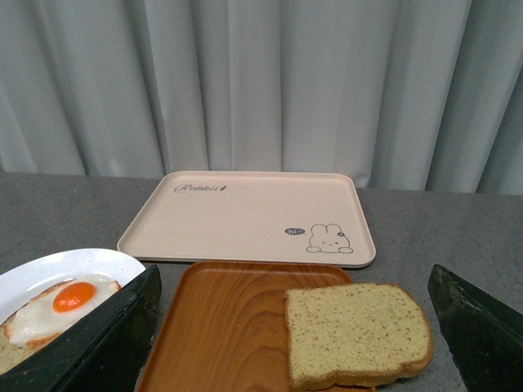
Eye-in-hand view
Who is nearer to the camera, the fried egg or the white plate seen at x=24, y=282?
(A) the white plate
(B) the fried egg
(B)
